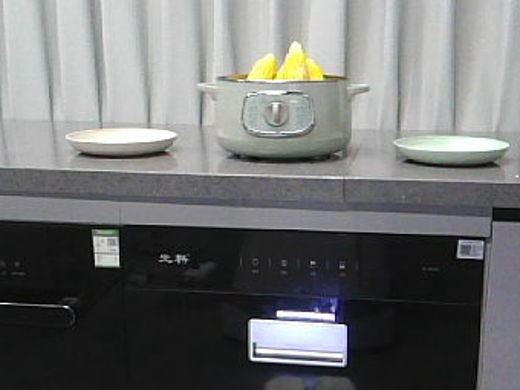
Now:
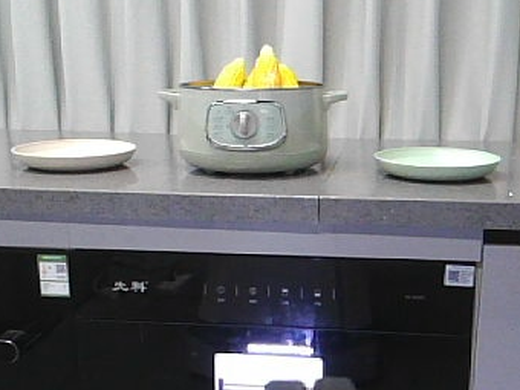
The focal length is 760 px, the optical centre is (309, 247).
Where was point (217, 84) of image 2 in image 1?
[251, 77]
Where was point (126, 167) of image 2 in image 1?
[167, 153]
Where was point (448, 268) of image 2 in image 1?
[460, 242]
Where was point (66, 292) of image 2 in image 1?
[117, 264]
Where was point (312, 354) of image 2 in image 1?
[336, 320]
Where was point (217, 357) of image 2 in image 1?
[251, 322]
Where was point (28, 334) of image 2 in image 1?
[82, 301]
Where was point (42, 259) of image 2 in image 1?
[96, 233]
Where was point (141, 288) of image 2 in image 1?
[184, 260]
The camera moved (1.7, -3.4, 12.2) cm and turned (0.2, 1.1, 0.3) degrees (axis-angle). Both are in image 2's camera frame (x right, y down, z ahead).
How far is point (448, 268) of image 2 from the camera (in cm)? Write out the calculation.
Match in image 1: (460, 242)
Lens distortion: small
Without the rotation = (460, 242) rotated by (-0.2, -1.1, -0.3) degrees = (445, 244)
Shift in y = 244 - 268 = -24 px
Pixels from centre = 244 - 247 = -3 px
Depth = (focal length * move down - pixels from centre * move ahead) / shift = (760 * (-3.4) - (-3) * 12.2) / (-24) = (-2584 - (-36.6)) / (-24) = -2547.4 / (-24) = 106.1 cm
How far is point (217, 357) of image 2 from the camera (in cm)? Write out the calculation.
Match in image 1: (251, 322)
Lens distortion: small
Without the rotation = (251, 322) rotated by (-0.2, -1.1, -0.3) degrees = (237, 325)
Shift in y = 325 - 357 = -32 px
Pixels from centre = 325 - 247 = 78 px
Depth = (focal length * move down - pixels from centre * move ahead) / shift = (760 * (-3.4) - 78 * 12.2) / (-32) = (-2584 - 951.6) / (-32) = -3535.6 / (-32) = 110.5 cm
